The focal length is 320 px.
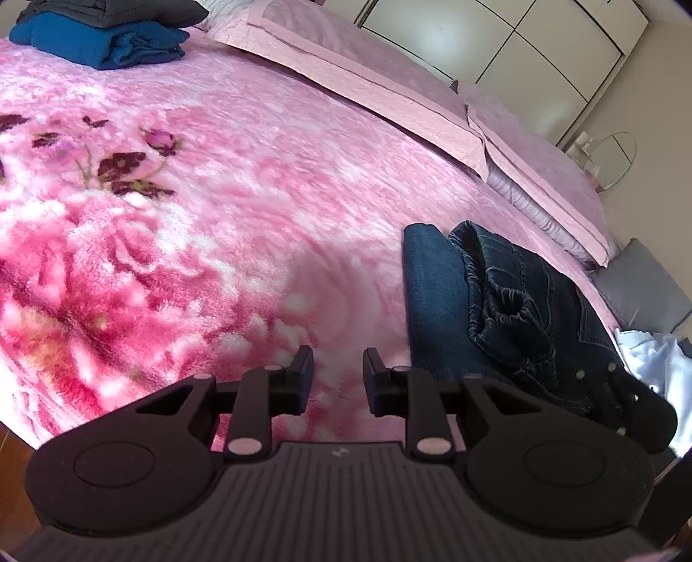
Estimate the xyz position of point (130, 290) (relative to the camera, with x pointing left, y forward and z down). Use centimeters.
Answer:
(10.2, 13.4, 0.6)

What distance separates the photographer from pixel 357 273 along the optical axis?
0.245 m

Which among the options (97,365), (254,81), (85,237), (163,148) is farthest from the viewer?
(254,81)

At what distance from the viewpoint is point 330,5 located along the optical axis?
1543 mm

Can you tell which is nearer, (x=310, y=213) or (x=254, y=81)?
(x=310, y=213)

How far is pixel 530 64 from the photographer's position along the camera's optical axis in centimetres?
160.6

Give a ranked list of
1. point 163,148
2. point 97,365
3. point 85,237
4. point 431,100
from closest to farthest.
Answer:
point 97,365 < point 85,237 < point 163,148 < point 431,100

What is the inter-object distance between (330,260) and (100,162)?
7.48 inches

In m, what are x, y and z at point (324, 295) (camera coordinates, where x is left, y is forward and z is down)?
(0.010, 0.211, 0.012)

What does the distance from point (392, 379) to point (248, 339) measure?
0.278ft

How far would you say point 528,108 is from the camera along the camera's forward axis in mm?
1825

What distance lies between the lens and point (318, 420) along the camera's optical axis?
0.146m

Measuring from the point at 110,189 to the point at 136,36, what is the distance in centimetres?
32.3

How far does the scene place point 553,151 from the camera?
3.002 feet

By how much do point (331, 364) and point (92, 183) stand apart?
0.631 feet

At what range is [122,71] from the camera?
294mm

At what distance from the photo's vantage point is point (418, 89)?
0.654m

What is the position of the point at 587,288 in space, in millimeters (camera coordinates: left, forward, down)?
(-781, 795, 34)

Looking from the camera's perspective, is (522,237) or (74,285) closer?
(74,285)

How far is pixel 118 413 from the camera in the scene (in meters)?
0.062

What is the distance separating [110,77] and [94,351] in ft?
1.204

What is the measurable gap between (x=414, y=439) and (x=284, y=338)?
0.378 feet

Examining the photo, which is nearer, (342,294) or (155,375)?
(155,375)
